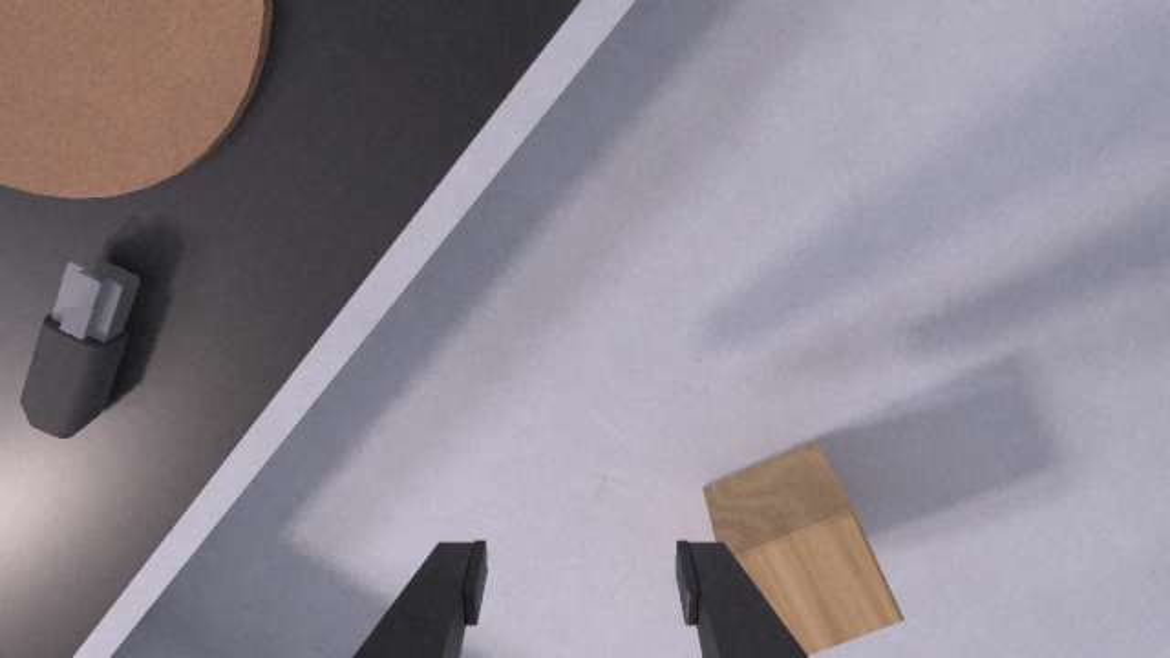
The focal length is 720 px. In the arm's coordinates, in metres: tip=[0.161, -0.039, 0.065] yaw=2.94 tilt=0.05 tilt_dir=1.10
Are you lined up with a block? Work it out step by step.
Block: pixel (803, 547)
Spot straight below the gripper: (584, 455)
Gap right in the image ≈ 0.045 m
Gap up in the image ≈ -0.003 m
Image right, in the arm's axes = (cos(yaw), sin(yaw)) = (cos(2.94), sin(2.94)) = (-0.980, 0.200)
Image up, in the arm's axes = (-sin(yaw), cos(yaw)) = (-0.200, -0.980)
Move = gap right × image right + gap up × image up = 0.045 × (-0.980, 0.200) + (-0.003) × (-0.200, -0.980) = (-0.043, 0.012) m
Goal = tip + move = (0.161, -0.039) + (-0.043, 0.012) = (0.118, -0.027) m
Length of the move = √((-0.043)² + 0.012²) = 0.045 m
Lined up (within 0.02 m)? 0.045 ≥ 0.02, so no
